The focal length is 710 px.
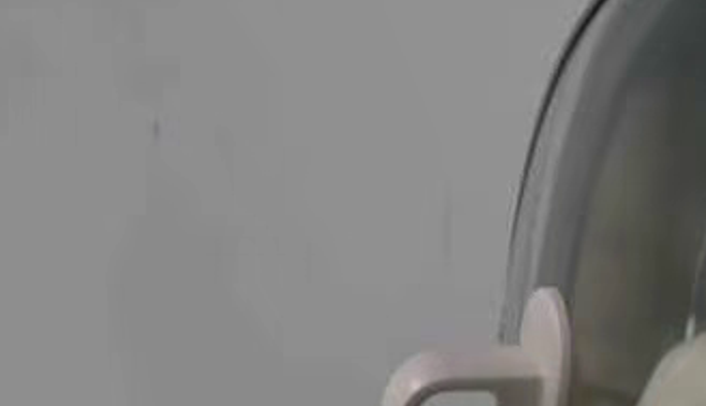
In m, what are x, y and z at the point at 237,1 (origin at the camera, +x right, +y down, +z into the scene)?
(-0.085, -0.146, 0.533)

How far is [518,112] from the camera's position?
0.523 metres

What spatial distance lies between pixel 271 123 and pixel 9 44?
0.207 m

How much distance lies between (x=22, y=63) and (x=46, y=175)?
85mm

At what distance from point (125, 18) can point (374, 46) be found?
18.6 centimetres

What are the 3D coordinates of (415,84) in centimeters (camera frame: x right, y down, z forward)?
(4.6, -8.5, 52.9)

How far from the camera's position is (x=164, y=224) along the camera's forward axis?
1.751ft

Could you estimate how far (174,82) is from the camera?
536 mm

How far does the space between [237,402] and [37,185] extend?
0.224 metres

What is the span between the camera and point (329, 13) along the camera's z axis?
530 millimetres

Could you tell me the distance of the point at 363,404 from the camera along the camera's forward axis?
0.524 metres

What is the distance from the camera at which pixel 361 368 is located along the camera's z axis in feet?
1.720

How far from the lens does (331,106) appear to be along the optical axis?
0.530 metres

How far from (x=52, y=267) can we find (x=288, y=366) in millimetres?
196

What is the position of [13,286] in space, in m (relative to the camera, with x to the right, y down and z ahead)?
(-0.261, 0.065, 0.537)

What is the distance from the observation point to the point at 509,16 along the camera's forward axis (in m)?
0.524

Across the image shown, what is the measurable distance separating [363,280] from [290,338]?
71mm

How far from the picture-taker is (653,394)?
255mm
